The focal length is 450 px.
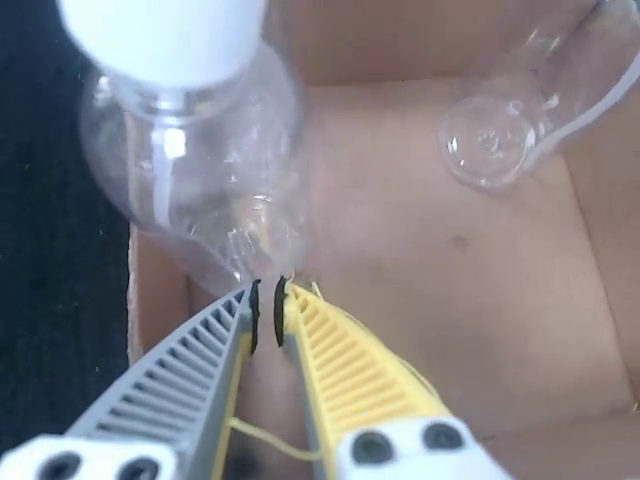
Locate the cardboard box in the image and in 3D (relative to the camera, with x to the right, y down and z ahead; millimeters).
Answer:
[429, 290], at (46, 21, 174)

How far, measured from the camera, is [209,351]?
10.1cm

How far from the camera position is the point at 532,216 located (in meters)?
0.183

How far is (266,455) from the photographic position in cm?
15.3

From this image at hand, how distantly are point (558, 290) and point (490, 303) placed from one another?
0.027 m

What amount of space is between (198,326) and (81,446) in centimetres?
3.9

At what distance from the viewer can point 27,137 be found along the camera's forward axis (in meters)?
0.187

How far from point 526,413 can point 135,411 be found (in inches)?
5.38

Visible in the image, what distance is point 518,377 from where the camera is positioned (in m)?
0.165

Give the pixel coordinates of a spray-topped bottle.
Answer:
(191, 170)

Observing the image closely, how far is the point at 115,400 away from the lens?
0.282ft

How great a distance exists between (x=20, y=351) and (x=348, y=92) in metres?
0.162

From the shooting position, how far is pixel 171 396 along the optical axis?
3.47 inches

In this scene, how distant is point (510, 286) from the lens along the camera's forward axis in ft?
0.573

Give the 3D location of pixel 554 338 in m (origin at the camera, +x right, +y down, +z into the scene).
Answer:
(0.091, 0.038, 0.169)

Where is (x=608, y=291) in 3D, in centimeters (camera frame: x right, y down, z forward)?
(11.4, 2.1, 17.3)

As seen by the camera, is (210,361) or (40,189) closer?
(210,361)
